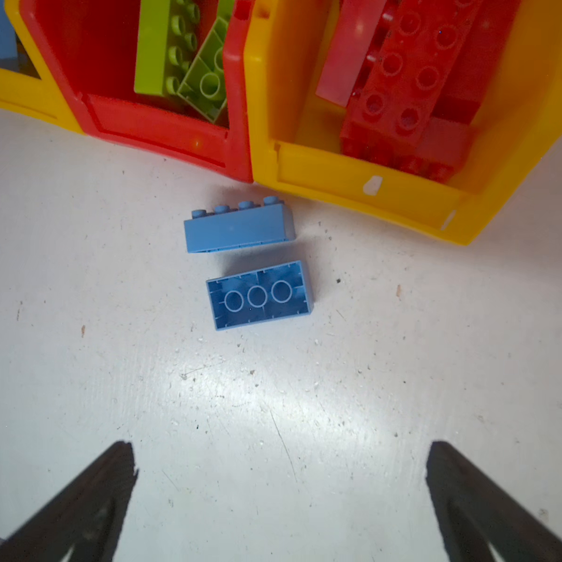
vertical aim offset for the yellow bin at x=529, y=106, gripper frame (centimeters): up by 8.9
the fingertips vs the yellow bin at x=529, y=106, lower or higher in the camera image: lower
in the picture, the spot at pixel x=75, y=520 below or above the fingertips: below
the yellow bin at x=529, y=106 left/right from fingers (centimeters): right by 9.7
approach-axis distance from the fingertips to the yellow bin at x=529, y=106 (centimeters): 7.0
